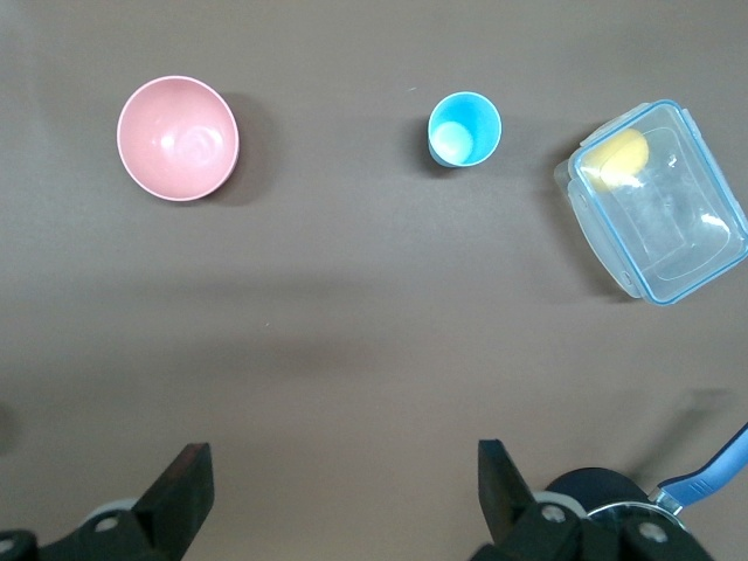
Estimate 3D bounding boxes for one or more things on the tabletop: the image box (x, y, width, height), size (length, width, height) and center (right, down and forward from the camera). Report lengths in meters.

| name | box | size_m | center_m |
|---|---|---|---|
| pink bowl | [117, 76, 123, 125] | [0.134, 0.129, 0.042] | [-0.225, -0.164, 0.534] |
| blue cup | [428, 91, 73, 76] | [0.076, 0.071, 0.067] | [0.100, -0.168, 0.519] |

